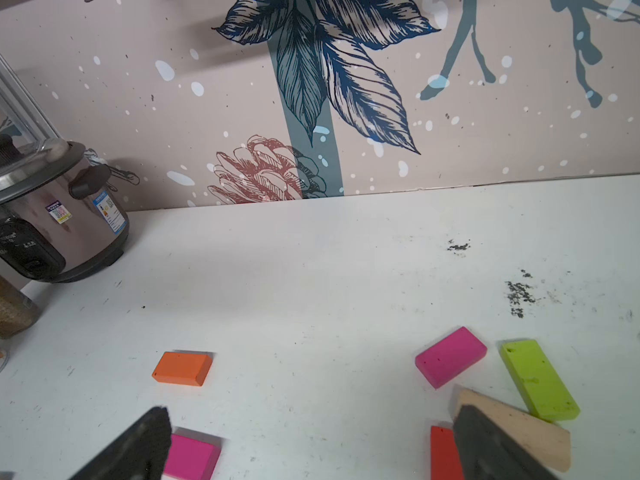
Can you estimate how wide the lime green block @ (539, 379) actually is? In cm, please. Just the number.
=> 3.5
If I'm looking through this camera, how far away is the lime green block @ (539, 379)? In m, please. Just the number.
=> 0.242
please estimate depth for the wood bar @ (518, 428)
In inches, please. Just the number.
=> 8.7
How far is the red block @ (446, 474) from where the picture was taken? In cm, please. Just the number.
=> 21.3
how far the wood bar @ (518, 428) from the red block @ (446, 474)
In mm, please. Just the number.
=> 65
